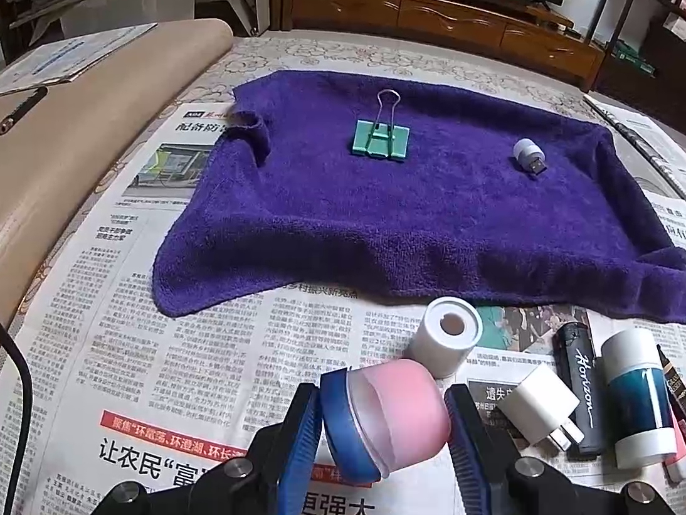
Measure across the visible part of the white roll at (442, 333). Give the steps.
Physical size ≈ 2.6 cm
Endpoints: (421, 318), (469, 353)
Size in pixels = √((469 − 421)² + (353 − 318)²) = 59 px
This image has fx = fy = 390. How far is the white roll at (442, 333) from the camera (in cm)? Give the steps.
Distance from the camera = focal length × physical size ÷ size in pixels = 390 × 2.6 ÷ 59 = 17.2 cm
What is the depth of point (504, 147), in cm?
32.8
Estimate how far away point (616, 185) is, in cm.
29.9
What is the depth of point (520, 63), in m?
1.744
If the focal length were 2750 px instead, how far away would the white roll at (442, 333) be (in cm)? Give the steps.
Distance from the camera = focal length × physical size ÷ size in pixels = 2750 × 2.6 ÷ 59 = 121.2 cm
